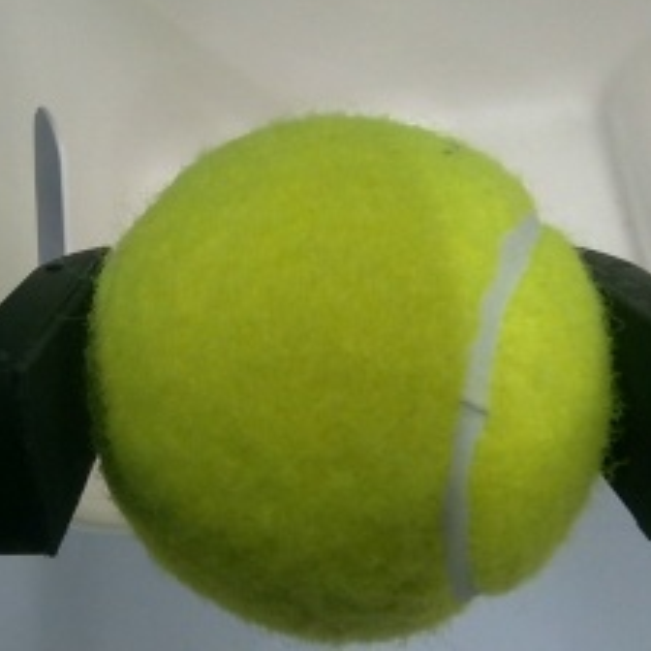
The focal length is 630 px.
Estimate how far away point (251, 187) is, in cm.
7.1
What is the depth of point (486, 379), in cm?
6.4
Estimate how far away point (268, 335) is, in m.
0.07
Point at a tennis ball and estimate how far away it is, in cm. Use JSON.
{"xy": [350, 350], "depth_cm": 6.4}
